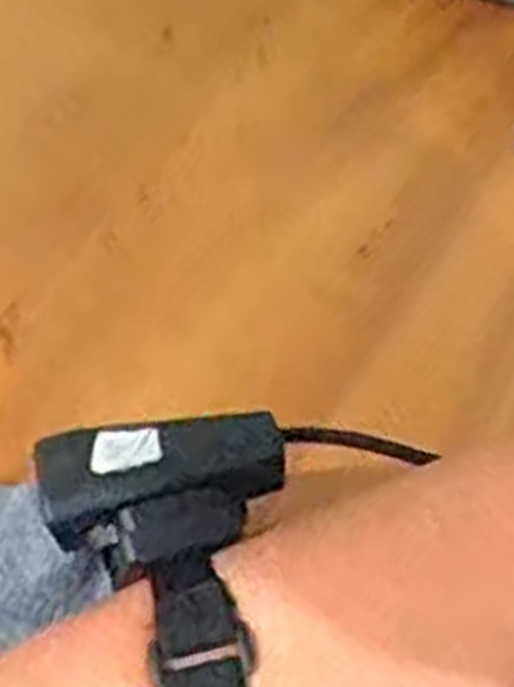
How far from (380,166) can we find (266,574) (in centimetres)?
24.8

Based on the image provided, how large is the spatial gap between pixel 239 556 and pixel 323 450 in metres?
0.04

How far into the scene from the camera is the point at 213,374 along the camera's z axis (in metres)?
0.46

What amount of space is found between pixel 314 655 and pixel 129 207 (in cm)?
26.1

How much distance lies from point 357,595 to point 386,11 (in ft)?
1.16

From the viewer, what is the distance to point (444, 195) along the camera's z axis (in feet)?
1.71

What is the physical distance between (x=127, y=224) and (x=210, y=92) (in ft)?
0.31

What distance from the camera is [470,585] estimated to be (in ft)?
1.03

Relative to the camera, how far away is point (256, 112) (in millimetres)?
561

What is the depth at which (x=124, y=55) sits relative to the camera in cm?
60.8

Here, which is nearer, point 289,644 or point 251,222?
point 289,644

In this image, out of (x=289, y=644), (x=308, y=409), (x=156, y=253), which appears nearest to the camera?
(x=289, y=644)

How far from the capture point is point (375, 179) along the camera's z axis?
1.713 feet

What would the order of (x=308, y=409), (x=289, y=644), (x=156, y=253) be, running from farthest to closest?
(x=156, y=253) → (x=308, y=409) → (x=289, y=644)

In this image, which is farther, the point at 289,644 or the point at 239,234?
the point at 239,234

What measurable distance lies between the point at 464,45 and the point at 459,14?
2.1 cm

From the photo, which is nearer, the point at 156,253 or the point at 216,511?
the point at 216,511

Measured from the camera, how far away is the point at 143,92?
58.5 centimetres

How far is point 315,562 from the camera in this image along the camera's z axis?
33.0cm

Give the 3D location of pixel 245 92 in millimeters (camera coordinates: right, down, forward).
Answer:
(-5, -118, 570)

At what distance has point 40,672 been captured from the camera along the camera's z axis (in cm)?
32.4

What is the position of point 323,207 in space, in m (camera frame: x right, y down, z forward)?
(0.029, -0.058, 0.518)

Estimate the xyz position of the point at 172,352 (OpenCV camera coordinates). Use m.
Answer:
(-0.032, 0.003, 0.468)
